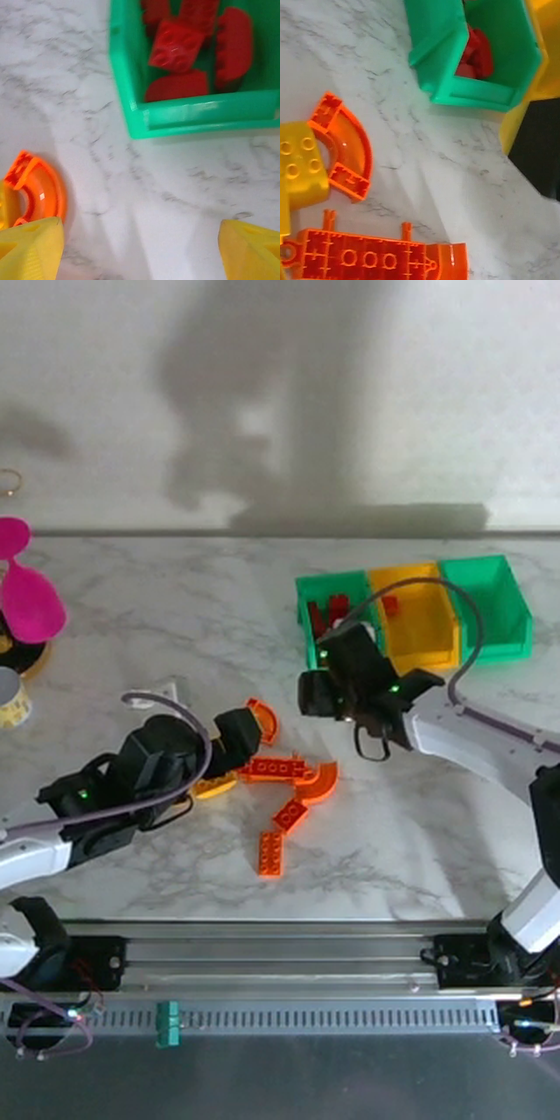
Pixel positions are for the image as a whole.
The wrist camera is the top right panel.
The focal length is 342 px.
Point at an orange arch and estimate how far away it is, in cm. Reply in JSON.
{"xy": [343, 144], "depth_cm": 26.5}
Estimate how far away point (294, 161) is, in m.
0.230
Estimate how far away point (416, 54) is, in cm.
34.2
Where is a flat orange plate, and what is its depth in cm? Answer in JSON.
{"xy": [364, 259], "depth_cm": 23.2}
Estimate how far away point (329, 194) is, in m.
0.254
